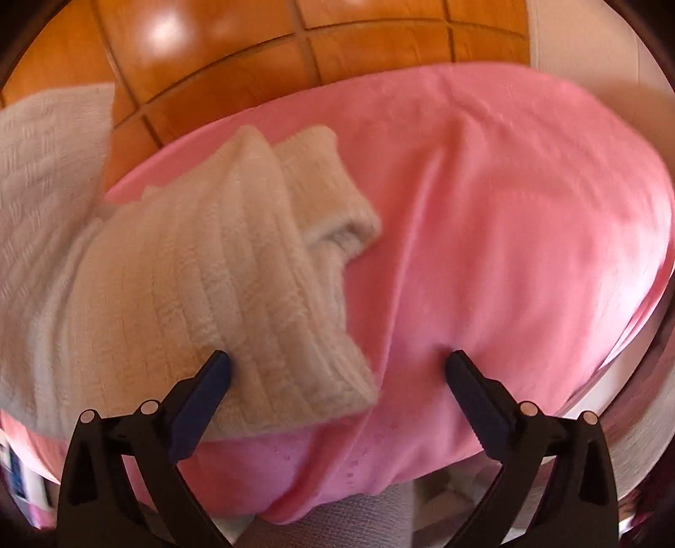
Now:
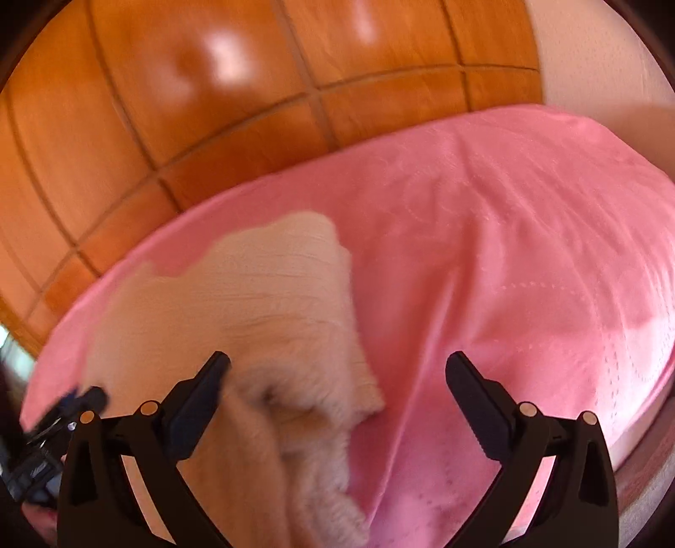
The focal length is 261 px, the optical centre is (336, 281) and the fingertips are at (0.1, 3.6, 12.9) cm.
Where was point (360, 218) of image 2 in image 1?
[347, 122]
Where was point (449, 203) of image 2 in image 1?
[431, 113]
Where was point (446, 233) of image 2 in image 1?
[430, 130]
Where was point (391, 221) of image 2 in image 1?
[376, 123]
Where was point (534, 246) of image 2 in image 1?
[514, 144]
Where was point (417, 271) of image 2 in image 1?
[403, 153]
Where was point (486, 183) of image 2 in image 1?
[467, 104]
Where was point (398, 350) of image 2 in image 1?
[391, 199]
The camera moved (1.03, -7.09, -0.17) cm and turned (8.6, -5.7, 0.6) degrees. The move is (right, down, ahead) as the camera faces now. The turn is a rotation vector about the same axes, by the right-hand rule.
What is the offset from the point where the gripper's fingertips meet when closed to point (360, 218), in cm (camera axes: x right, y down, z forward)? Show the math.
Match in image 1: (347, 122)
Lens distortion: too large to triangulate
Depth by eye ≈ 27.1 cm
Right of the camera = (x − centre x) × depth ÷ focal length = (360 − 336) × 27.1 ÷ 261 = 2.5 cm
Down from the camera = (y − centre y) × depth ÷ focal length = (218 − 281) × 27.1 ÷ 261 = -6.5 cm
Offset = (right, down, depth) − fingertips = (2.5, -6.5, 27.1) − (0.1, 3.6, 12.9) = (2.4, -10.1, 14.2) cm
If I closed now, would that point be between the fingertips? no
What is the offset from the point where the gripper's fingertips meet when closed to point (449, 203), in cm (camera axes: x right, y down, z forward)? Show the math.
Match in image 1: (431, 113)
Lens distortion: too large to triangulate
Depth by eye ≈ 24.3 cm
Right of the camera ≈ 11.6 cm
Down from the camera ≈ -8.1 cm
Offset = (right, down, depth) − fingertips = (11.6, -8.1, 24.3) − (0.1, 3.6, 12.9) = (11.5, -11.7, 11.4) cm
If I closed now, would that point be between the fingertips? no
